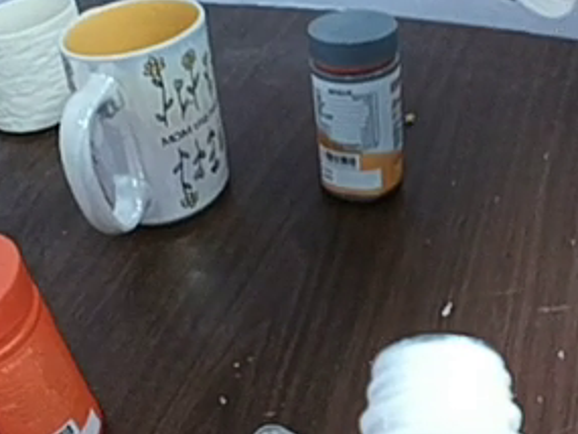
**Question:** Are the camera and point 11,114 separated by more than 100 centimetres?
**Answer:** no

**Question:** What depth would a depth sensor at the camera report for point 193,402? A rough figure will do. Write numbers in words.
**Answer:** thirty-two centimetres

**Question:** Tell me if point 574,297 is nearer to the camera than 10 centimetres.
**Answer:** no

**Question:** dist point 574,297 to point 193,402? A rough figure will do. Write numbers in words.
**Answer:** twenty-one centimetres

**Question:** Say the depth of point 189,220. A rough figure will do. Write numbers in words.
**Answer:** forty-three centimetres

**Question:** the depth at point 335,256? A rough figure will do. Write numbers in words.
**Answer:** thirty-nine centimetres

